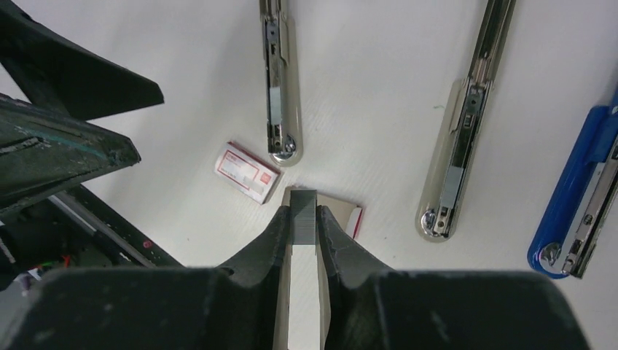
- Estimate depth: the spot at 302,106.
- Approximately 0.329 meters
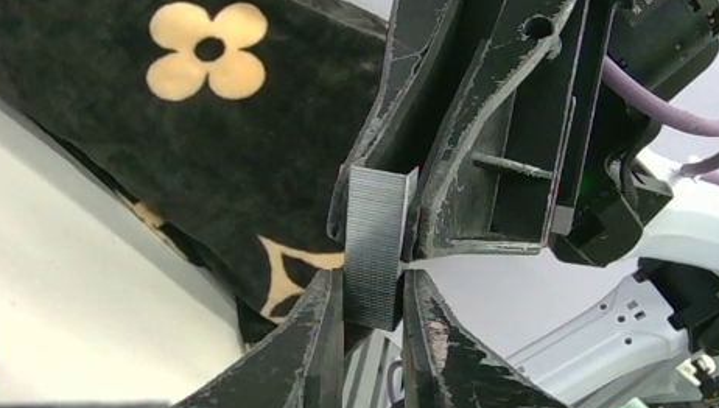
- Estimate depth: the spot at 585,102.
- Approximately 0.212 meters
